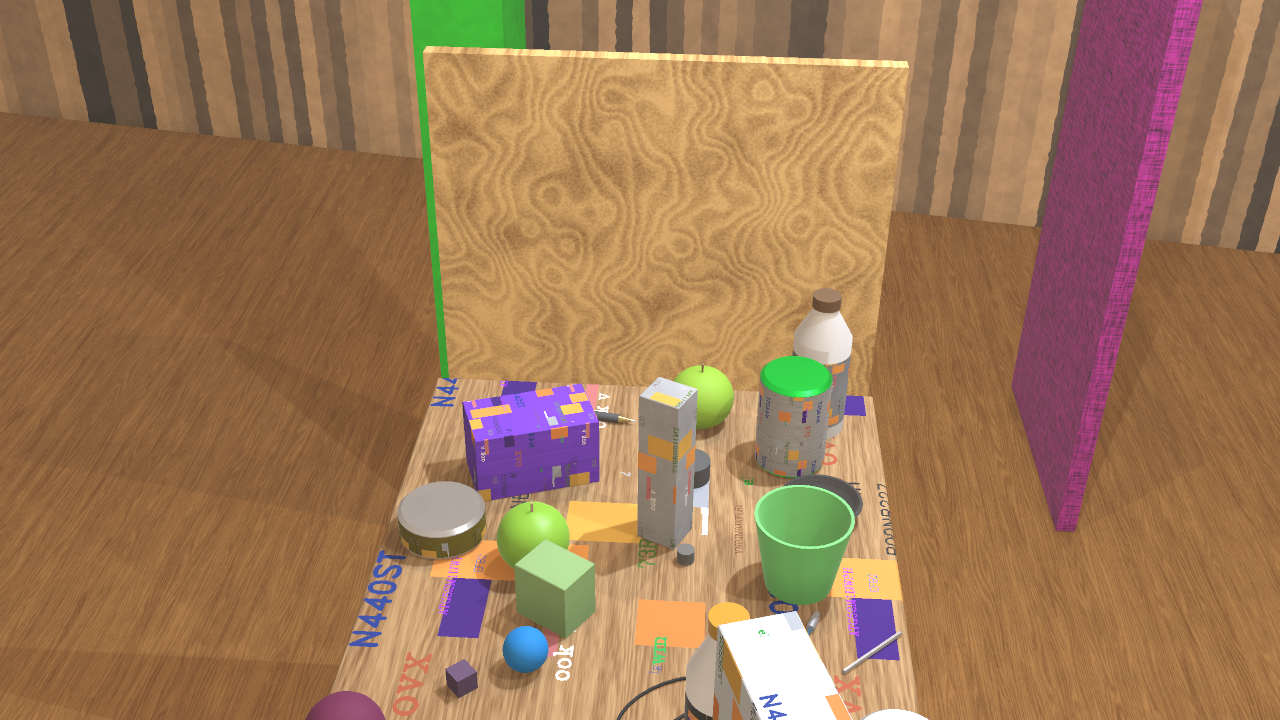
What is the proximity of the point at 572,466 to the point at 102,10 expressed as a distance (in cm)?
349.1

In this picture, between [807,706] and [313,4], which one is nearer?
[807,706]

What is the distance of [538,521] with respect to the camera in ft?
4.085

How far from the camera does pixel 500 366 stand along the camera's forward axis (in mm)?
1669

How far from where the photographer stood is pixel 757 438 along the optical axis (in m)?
1.408

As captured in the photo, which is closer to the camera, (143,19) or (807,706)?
(807,706)

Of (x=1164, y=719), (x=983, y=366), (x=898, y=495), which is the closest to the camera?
(x=1164, y=719)

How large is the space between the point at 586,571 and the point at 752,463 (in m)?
0.297

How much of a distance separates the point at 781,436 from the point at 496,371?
1.463ft

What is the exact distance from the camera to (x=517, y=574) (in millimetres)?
1203

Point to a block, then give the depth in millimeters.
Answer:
[555,588], 1178 millimeters

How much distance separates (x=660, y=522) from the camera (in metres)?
1.298

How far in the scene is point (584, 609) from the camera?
1214 millimetres

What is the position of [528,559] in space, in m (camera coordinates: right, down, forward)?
(-0.100, 0.179, 1.205)

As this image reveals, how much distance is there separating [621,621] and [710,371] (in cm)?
33.8

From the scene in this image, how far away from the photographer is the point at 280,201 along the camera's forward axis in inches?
156.23

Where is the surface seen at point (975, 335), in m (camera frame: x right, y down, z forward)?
(0.844, -0.062, 3.371)

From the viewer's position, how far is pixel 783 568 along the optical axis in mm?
1216
